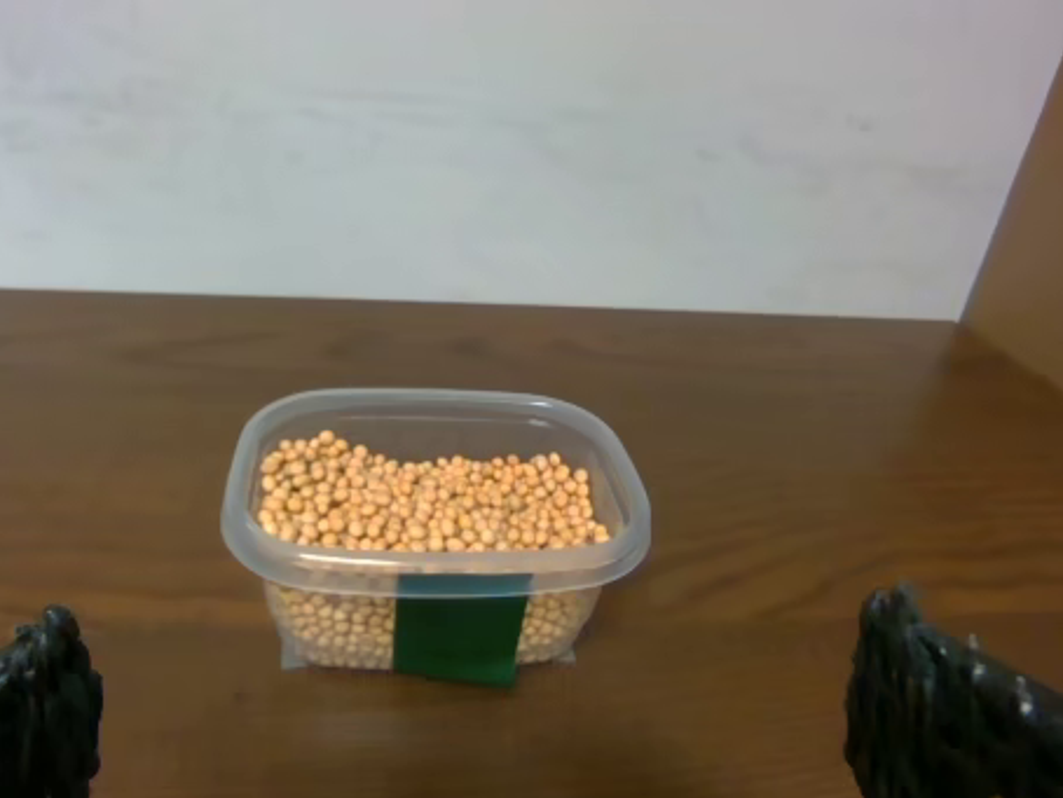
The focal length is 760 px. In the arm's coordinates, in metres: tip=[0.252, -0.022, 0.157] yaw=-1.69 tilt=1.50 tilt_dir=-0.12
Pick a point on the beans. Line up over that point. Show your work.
Beans: at (427, 497)
Where the gripper would land: below the image
Error right in the image ≈ -0.007 m
Error up in the image ≈ 0.181 m
Image right, in the arm's axes = (cos(yaw), sin(yaw)) = (cos(-1.69), sin(-1.69)) = (-0.119, -0.993)
Image up, in the arm's axes = (-sin(yaw), cos(yaw)) = (0.993, -0.119)
Move = error right × image right + error up × image up = -0.007 × (-0.119, -0.993) + 0.181 × (0.993, -0.119) = (0.181, -0.015) m
Goal = tip + move = (0.252, -0.022) + (0.181, -0.015) = (0.433, -0.037) m
Length of the move = √(0.181² + (-0.015)²) = 0.182 m
Lined up before the move (within 0.02 m)? 0.182 ≥ 0.02, so no
